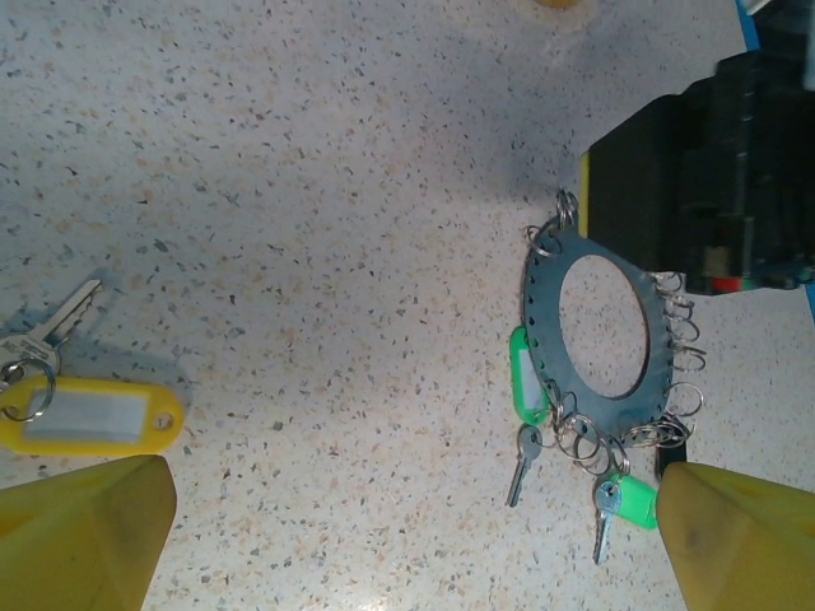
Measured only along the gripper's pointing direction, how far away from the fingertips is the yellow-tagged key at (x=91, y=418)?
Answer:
4.5 cm
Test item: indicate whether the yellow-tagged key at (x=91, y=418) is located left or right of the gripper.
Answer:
Left
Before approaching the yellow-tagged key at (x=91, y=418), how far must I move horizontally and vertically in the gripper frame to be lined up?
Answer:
9.6 cm to the left; 2.3 cm down
